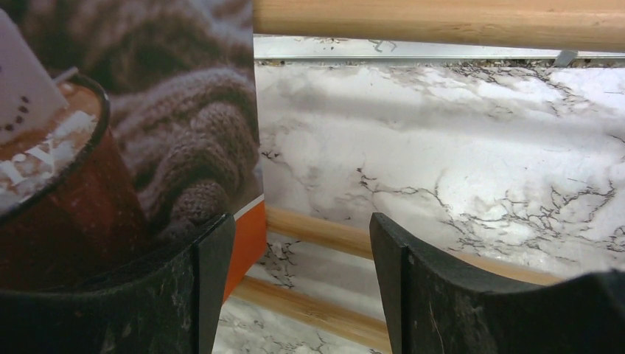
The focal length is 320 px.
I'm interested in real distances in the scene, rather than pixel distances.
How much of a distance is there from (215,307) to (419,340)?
0.07 m

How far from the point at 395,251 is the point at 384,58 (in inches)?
6.89

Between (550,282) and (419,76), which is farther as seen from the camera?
(419,76)

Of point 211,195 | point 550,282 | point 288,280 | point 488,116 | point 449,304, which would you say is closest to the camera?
point 449,304

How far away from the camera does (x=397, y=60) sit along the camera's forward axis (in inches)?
9.15

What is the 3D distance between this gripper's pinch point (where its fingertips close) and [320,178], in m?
0.09

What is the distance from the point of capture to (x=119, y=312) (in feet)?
0.20

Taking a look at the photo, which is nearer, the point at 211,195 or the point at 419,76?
the point at 211,195

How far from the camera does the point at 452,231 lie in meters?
0.20

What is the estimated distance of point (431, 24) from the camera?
0.331ft

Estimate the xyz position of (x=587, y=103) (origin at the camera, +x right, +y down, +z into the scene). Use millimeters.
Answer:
(165, -46, 192)

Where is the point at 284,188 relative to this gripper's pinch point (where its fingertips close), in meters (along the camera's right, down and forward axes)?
(-0.016, -0.011, 0.094)

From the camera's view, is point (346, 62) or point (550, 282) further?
point (346, 62)

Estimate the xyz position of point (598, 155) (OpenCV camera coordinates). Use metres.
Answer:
(0.167, -0.014, 0.186)

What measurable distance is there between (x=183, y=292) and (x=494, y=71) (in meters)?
0.22

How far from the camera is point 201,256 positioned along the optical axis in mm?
103

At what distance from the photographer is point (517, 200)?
0.19 meters

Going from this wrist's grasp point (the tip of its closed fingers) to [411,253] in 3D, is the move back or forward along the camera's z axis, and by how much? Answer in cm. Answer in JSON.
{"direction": "back", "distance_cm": 5.6}

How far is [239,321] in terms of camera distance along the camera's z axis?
0.24 m

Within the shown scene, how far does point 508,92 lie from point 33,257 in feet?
0.81

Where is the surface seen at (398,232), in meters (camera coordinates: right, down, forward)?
(0.030, 0.019, 0.113)

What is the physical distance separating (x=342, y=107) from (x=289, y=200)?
81mm

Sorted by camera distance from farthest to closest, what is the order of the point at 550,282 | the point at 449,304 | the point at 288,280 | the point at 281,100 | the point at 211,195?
the point at 281,100
the point at 288,280
the point at 550,282
the point at 211,195
the point at 449,304

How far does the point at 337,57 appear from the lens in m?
0.25

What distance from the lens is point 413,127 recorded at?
0.22 m

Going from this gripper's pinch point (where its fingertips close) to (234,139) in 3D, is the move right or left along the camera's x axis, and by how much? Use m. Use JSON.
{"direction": "left", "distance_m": 0.030}

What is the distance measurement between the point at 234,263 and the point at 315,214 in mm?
73
